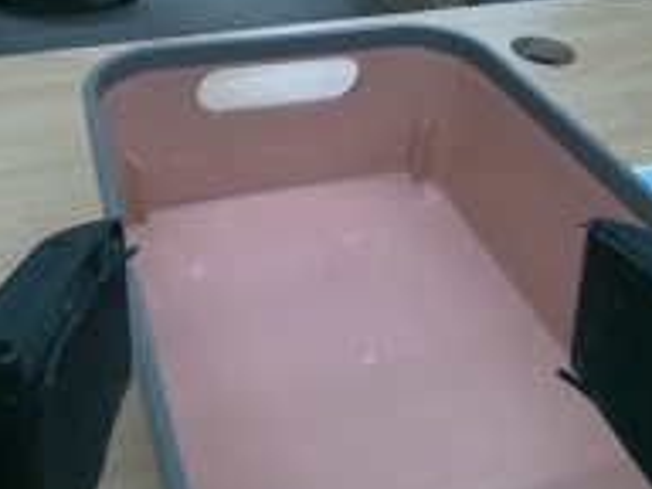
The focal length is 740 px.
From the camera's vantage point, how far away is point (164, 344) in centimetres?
31.0

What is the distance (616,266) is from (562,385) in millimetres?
237

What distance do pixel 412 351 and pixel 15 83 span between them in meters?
0.316

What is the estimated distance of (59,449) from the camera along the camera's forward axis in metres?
0.073

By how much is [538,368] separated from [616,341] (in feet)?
0.780

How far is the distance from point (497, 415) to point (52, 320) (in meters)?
0.254

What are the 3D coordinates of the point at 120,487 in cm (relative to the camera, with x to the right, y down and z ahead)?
(-7.4, 8.7, 26.2)

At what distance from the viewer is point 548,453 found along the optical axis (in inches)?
11.43

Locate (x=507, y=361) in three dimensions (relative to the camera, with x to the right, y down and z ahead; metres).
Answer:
(0.077, 0.050, 0.323)

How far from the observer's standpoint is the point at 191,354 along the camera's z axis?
308 millimetres

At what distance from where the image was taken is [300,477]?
0.271m

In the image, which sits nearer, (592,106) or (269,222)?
(269,222)

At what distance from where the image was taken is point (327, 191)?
1.308ft

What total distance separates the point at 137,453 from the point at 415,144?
218 mm

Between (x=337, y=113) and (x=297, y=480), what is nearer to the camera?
(x=297, y=480)

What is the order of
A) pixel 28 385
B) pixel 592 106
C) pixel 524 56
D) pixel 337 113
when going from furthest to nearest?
pixel 524 56 → pixel 592 106 → pixel 337 113 → pixel 28 385

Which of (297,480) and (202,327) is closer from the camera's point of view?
(297,480)

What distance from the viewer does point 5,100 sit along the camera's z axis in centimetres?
44.6

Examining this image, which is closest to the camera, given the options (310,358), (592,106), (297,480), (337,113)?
(297,480)

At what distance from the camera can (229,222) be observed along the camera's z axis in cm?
37.4

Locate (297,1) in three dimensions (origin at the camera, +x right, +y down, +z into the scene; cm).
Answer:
(-7.9, -64.6, 194.6)

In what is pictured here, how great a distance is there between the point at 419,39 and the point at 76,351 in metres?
0.323

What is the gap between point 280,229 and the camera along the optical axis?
0.373 metres
